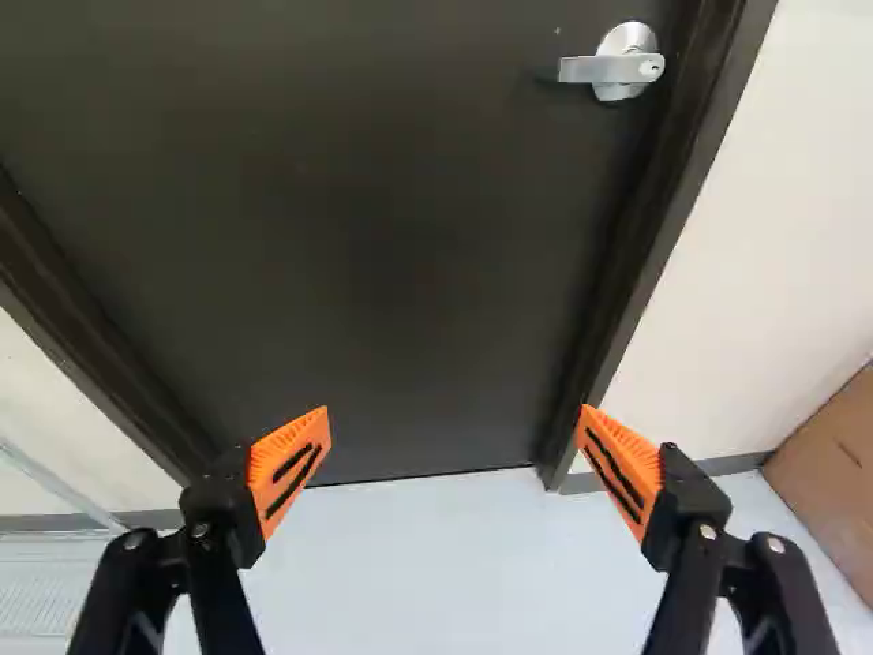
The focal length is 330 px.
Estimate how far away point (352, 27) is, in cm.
37.0
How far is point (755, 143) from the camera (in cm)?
46.8
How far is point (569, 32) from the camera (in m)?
0.389
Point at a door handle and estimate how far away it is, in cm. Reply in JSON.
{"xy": [625, 64], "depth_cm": 36.0}
